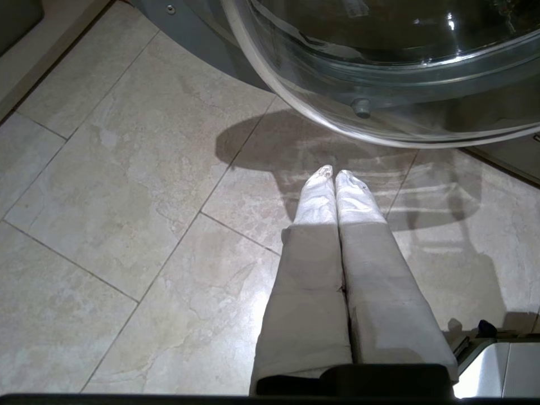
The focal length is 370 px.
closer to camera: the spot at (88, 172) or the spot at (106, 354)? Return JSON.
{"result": "spot at (106, 354)"}
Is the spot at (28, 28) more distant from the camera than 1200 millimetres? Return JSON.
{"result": false}
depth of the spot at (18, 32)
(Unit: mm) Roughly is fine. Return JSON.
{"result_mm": 863}
